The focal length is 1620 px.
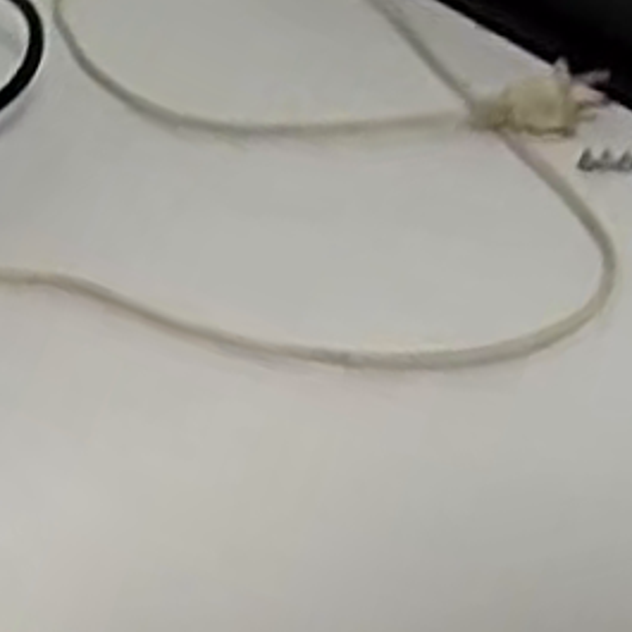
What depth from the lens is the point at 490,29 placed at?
735 mm

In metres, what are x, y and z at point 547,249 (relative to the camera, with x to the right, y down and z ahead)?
(0.098, -0.028, 0.688)

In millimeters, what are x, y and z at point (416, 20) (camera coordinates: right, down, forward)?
(47, -138, 763)

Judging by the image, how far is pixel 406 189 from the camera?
2.223 ft

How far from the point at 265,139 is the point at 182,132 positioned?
36 millimetres

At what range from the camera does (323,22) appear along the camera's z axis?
786 mm

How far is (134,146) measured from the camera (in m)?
0.680

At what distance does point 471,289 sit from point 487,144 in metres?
0.073

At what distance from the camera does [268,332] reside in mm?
732

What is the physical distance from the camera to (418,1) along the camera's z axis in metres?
0.765

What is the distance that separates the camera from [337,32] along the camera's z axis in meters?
0.780

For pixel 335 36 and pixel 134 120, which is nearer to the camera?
pixel 134 120

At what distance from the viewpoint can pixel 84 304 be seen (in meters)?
0.565

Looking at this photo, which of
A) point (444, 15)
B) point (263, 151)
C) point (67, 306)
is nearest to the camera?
point (67, 306)

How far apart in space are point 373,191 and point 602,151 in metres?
0.099

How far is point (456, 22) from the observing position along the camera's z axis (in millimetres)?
749

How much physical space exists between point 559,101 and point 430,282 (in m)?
0.101

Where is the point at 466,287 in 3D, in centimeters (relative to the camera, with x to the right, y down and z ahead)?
(6.5, -1.2, 70.3)

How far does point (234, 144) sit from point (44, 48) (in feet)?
0.304

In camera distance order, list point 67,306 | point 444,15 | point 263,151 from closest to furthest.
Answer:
point 67,306 → point 263,151 → point 444,15

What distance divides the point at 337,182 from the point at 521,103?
83 mm

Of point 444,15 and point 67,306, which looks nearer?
point 67,306

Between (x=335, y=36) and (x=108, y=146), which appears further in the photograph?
(x=335, y=36)
